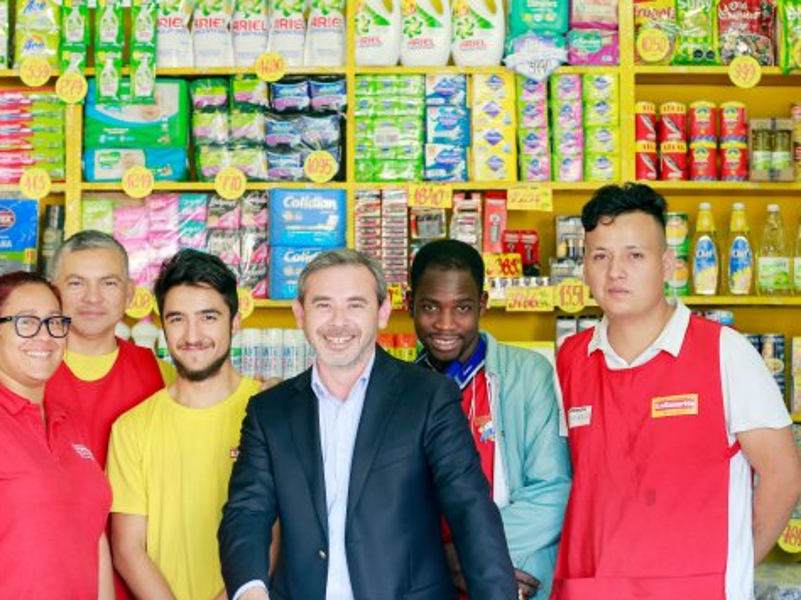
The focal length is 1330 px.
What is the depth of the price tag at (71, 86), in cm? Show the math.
Edge pixels: (71, 71), (71, 104)
Real size ≈ 12.1 cm
Size in pixels = 104 - 71 = 33 px
Distance from the camera = focal length · real size / size in pixels = 1330 · 12.1 / 33 = 487.7 cm
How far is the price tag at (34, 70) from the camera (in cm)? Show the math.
Edge pixels: (18, 71), (51, 71)
Real size ≈ 12.5 cm
Size in pixels = 51 - 18 = 33 px
Distance from the camera = focal length · real size / size in pixels = 1330 · 12.5 / 33 = 503.8 cm
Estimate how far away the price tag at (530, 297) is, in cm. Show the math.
Edge pixels: (505, 299), (555, 298)
Real size ≈ 18.1 cm
Size in pixels = √((555 - 505)² + (299 - 298)²) = 50 px
Distance from the camera = focal length · real size / size in pixels = 1330 · 18.1 / 50 = 481.5 cm
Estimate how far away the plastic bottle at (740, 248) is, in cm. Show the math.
Edge pixels: (740, 202), (740, 295)
Real size ≈ 34.1 cm
Size in pixels = 295 - 202 = 93 px
Distance from the camera = focal length · real size / size in pixels = 1330 · 34.1 / 93 = 487.7 cm
